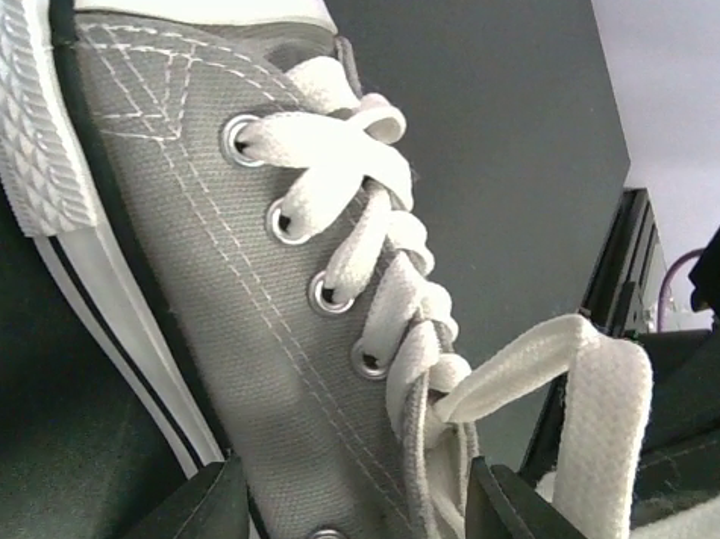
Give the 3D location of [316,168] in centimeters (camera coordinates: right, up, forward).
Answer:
(-0.8, 1.8, 10.5)

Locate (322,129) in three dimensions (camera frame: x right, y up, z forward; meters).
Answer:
(-0.007, 0.025, 0.105)

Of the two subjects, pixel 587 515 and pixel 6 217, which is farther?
pixel 6 217

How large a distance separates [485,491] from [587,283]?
390 millimetres

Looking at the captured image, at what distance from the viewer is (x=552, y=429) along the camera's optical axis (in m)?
0.346

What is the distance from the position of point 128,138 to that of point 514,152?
28.7 centimetres

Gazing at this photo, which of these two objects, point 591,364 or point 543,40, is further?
point 543,40

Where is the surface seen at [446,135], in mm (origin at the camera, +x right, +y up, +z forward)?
(40, 62, 278)

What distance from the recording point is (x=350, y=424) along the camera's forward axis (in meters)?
0.114

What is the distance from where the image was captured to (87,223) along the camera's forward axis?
0.103 m

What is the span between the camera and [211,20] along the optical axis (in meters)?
0.105

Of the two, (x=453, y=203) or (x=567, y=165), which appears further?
(x=567, y=165)

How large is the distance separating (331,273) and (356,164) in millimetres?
21

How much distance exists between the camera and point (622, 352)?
82mm

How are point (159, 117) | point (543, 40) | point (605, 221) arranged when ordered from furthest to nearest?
point (605, 221)
point (543, 40)
point (159, 117)

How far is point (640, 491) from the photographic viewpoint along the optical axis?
0.395ft

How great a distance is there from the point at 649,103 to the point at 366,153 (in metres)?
0.613

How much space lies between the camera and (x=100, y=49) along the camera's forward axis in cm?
9.6

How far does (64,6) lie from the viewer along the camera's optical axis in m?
0.096

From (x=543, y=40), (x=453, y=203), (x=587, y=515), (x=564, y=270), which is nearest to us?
(x=587, y=515)

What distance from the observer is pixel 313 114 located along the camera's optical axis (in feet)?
0.345

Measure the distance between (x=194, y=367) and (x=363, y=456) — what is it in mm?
36
